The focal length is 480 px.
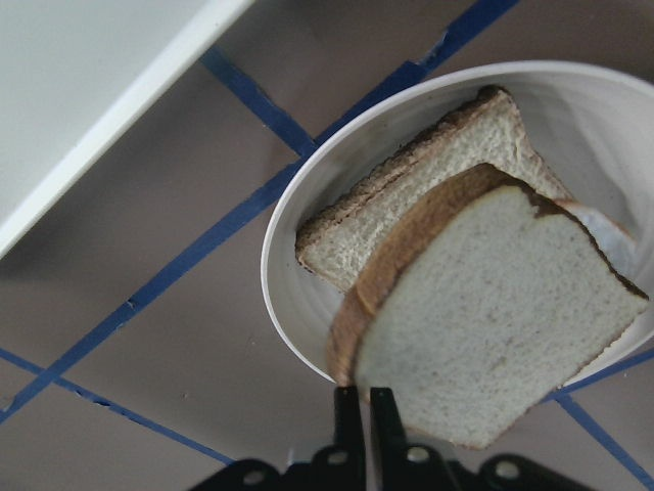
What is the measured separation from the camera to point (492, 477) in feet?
0.342

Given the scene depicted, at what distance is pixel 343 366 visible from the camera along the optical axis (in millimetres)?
165

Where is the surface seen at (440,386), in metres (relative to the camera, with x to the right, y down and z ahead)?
(0.042, 0.053, 0.179)

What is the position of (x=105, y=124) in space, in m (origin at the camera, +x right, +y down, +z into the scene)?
(-0.090, -0.049, 0.191)

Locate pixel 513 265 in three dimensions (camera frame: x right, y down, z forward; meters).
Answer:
(0.063, 0.007, 0.164)

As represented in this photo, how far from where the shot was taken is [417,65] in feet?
0.584

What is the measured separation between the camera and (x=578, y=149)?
0.639 feet

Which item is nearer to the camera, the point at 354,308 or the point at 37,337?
the point at 354,308

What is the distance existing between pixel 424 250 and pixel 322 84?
0.078 m

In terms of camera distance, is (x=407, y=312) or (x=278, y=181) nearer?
(x=407, y=312)

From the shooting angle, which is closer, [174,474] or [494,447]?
[494,447]

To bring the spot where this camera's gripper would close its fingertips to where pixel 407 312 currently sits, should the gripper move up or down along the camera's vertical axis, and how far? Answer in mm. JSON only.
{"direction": "up", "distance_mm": 35}

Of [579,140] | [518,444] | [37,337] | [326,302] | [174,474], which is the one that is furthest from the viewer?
[174,474]

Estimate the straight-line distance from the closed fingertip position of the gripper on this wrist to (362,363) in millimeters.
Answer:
17

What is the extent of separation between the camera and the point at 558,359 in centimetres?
19.3

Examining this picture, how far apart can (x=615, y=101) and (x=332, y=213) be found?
112mm

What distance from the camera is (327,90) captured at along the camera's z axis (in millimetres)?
185

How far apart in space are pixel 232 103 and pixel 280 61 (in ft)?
0.086

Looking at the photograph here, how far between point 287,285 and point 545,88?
0.138m

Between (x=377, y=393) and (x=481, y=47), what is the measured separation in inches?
5.01

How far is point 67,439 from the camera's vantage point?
0.359 m

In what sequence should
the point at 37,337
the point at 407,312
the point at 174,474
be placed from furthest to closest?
the point at 174,474, the point at 37,337, the point at 407,312

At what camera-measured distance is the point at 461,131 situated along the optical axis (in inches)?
6.77

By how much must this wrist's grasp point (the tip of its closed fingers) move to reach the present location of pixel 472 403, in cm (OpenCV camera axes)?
(4.5, 0.5, 2.9)

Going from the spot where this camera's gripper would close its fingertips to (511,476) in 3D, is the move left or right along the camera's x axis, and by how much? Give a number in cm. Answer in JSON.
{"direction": "right", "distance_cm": 2.8}

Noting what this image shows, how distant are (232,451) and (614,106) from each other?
337mm

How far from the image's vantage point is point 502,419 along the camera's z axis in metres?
0.201
